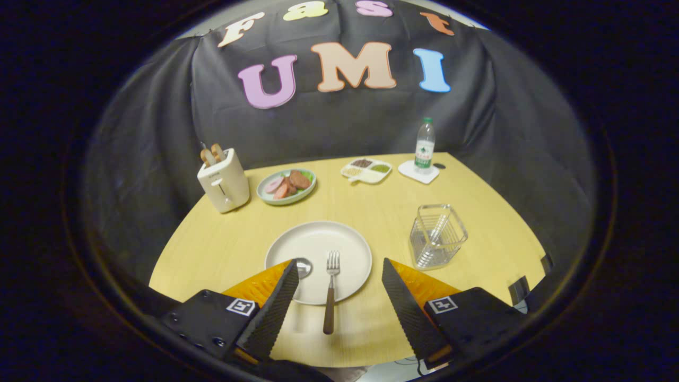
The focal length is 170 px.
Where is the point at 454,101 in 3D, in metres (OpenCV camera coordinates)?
(0.613, -0.611, 0.658)

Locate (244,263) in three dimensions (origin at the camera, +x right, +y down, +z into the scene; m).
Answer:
(-0.220, 0.169, 0.319)

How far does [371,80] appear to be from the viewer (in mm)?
626

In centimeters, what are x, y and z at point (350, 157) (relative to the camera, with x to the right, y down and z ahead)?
(3.6, -23.3, 84.1)

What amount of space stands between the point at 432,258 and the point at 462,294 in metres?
0.22

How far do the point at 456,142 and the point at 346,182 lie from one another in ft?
2.48

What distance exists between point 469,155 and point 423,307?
1.15 meters

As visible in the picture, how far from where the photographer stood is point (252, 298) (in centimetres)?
7.5

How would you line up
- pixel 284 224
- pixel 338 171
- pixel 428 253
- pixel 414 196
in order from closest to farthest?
1. pixel 428 253
2. pixel 284 224
3. pixel 414 196
4. pixel 338 171

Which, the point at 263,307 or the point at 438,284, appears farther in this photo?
the point at 438,284

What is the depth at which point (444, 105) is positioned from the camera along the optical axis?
0.69 meters

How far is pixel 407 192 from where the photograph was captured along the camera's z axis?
526 mm

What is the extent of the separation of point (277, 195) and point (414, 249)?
0.43m

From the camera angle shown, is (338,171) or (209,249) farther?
(338,171)

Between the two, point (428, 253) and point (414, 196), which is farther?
point (414, 196)

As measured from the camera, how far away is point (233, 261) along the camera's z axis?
321 mm

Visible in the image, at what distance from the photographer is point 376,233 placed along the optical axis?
1.279 feet

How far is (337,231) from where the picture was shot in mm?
387

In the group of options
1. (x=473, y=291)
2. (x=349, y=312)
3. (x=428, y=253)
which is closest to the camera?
(x=473, y=291)

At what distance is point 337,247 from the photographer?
353mm

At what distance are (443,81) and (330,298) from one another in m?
1.11

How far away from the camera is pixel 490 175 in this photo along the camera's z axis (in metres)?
0.81

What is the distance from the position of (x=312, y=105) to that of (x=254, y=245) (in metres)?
0.70
